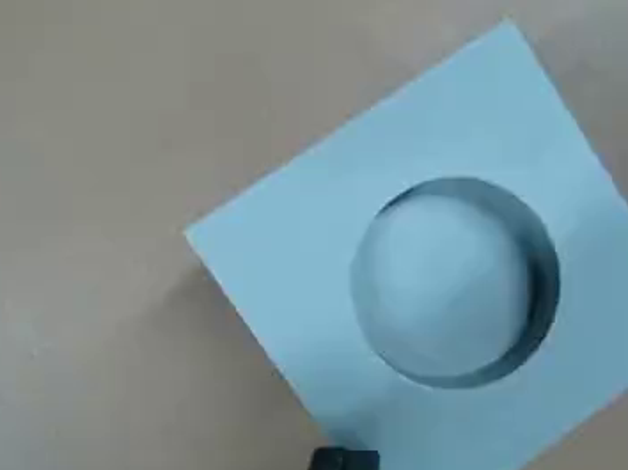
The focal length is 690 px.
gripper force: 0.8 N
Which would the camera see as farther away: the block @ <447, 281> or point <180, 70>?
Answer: Point <180, 70>.
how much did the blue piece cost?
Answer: Can't tell its price from a photo.
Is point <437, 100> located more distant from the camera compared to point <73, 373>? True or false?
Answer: False.
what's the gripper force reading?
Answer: The gripper force reads 0.8 N.
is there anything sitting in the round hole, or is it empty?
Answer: It looks empty.
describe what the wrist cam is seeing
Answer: A light-blue square block with a round recess in its top sits at an angle on a plain greyish-brown surface. Its right and bottom parts run out of frame. A small black piece, probably part of the gripper, pokes in at the bottom edge.
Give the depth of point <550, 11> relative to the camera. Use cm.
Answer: Approx. 23.8 centimetres.
